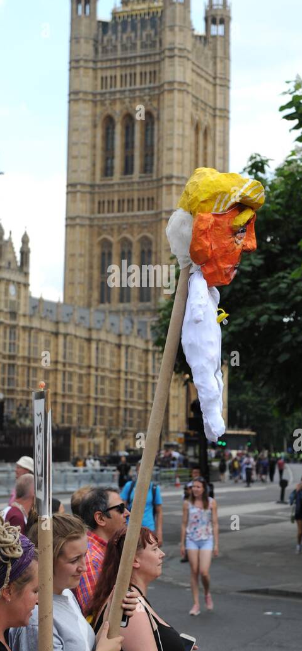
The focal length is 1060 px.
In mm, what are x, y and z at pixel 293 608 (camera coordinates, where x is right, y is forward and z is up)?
(1598, 11972, -3171)

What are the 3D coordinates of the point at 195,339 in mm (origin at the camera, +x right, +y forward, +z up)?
(125, 3016, -40)

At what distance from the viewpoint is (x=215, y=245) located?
318cm

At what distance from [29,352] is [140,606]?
216ft

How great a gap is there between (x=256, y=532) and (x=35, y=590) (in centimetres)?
1869

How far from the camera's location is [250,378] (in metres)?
20.3

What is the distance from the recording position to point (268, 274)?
1965 centimetres

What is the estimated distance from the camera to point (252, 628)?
10517 mm

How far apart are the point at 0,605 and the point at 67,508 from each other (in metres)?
23.1

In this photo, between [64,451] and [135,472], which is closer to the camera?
[135,472]

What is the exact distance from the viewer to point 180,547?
19.0 m

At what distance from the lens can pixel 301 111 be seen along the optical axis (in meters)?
13.5

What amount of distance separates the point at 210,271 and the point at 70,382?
72679 millimetres

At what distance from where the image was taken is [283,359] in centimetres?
1688

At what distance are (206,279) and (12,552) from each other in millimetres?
1106

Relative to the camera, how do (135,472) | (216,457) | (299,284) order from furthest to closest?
(216,457) → (135,472) → (299,284)

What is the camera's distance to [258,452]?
243 ft

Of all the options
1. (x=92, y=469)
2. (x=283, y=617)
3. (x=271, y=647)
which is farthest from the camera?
(x=92, y=469)

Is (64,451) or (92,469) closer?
(92,469)

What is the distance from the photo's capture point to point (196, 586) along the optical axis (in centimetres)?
1144

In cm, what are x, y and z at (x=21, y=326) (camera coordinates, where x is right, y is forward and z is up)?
(-833, 6794, -6)

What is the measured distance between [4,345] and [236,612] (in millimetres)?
55126

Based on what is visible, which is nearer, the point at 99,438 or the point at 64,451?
the point at 64,451
